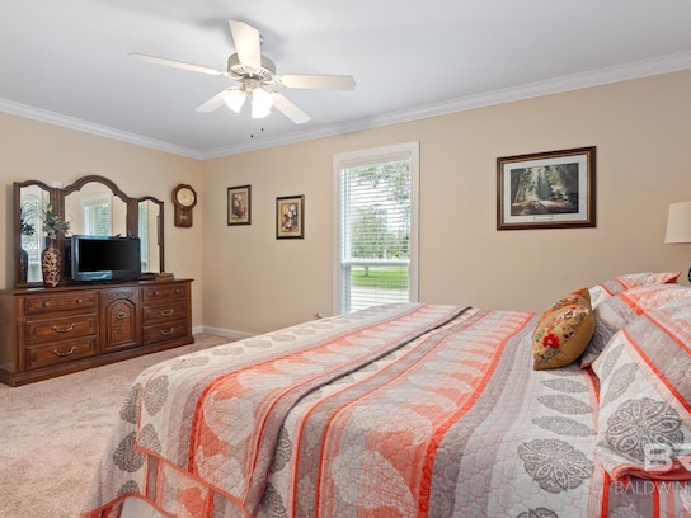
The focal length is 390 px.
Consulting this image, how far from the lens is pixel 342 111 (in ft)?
12.7

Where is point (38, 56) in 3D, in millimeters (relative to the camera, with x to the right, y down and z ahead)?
(-2179, -1446, 2872)

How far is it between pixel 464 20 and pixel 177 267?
14.5 feet

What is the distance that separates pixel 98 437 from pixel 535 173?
3716 millimetres

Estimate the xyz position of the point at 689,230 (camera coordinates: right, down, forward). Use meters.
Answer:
(2.14, -0.18, 2.31)

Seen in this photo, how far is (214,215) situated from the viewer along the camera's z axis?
5.42 meters

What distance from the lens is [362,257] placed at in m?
4.23

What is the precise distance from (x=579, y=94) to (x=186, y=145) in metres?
4.52

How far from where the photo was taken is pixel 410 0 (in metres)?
2.15

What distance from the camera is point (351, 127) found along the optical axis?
4.19 metres

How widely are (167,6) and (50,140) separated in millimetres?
2704

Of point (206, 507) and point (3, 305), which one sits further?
point (3, 305)

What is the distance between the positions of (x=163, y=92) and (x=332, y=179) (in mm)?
1779

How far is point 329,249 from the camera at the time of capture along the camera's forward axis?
4.37 m

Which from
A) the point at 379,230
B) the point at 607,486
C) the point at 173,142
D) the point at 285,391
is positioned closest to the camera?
the point at 607,486

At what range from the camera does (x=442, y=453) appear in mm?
868

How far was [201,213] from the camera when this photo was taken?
5530 millimetres

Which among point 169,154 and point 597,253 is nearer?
point 597,253

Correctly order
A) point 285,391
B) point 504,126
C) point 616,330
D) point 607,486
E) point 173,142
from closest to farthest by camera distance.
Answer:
point 607,486, point 285,391, point 616,330, point 504,126, point 173,142

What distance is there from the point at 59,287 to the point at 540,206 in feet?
14.6

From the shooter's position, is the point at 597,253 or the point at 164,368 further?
the point at 597,253

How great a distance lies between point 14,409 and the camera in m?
2.98

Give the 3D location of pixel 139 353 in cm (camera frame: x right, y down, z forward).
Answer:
(-223, 103, 435)
